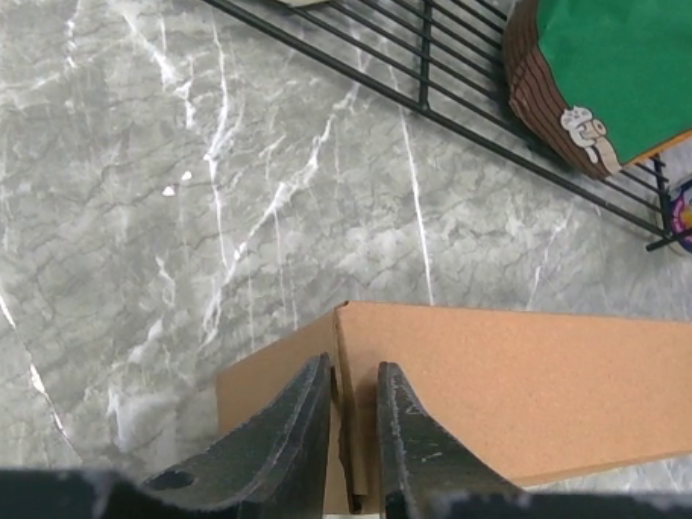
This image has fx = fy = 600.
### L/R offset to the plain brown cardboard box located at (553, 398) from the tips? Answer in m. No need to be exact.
0.06 m to the right

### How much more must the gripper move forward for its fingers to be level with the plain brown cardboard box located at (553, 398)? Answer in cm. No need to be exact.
1 cm

